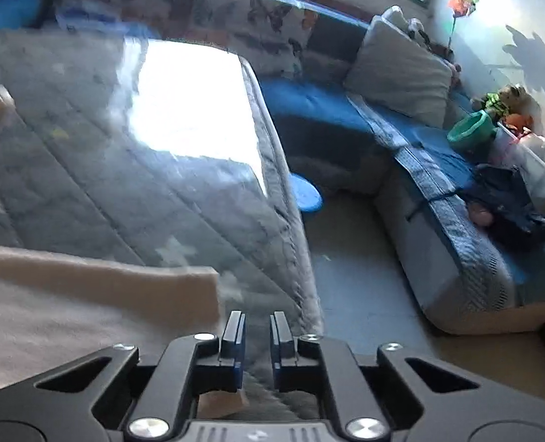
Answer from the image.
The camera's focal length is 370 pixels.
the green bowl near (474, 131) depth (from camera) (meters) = 1.534
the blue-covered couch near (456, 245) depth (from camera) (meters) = 1.059
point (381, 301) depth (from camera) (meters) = 1.246
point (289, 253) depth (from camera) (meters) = 0.238
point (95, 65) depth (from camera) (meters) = 0.392
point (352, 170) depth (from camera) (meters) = 1.566
